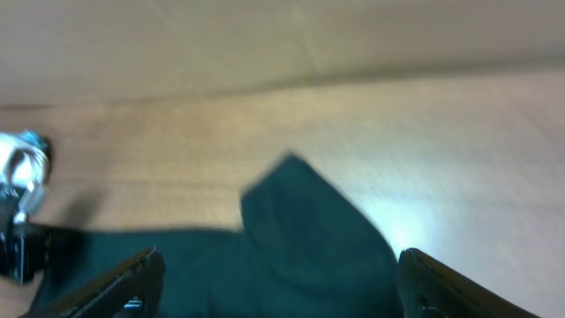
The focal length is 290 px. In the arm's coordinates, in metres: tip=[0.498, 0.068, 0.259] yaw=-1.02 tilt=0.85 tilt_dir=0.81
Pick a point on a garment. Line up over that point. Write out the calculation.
Garment: pixel (305, 265)
Where the gripper would land: (345, 272)
Offset right in the image ≈ -0.047 m
Offset up in the image ≈ 0.007 m
Image right, in the arm's axes = (cos(yaw), sin(yaw)) = (cos(-1.02), sin(-1.02)) = (0.523, -0.852)
Image up, in the arm's axes = (-sin(yaw), cos(yaw)) = (0.852, 0.523)
Move = offset right · image right + offset up · image up = -0.047 · (0.523, -0.852) + 0.007 · (0.852, 0.523) = (-0.019, 0.044) m
Target = tip + move = (0.498, 0.068) + (-0.019, 0.044) = (0.479, 0.112) m
Distance to move = √((-0.019)² + 0.044²) = 0.048 m
Lined up before moving (within 0.02 m)? 0.048 ≥ 0.02, so no
